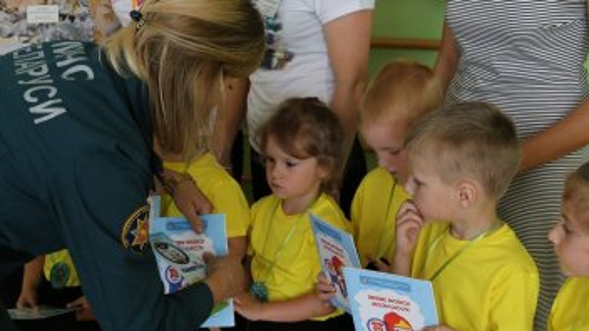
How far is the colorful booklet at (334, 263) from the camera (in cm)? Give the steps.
Edges: (326, 221), (348, 313)
Actual size ~ 20.4 cm
Size in the image = sqrt((348 - 326)**2 + (313 - 221)**2) = 95 px
Focal length ~ 690 px
Distance = focal length * actual size / size in the image = 690 * 20.4 / 95 = 148.2 cm
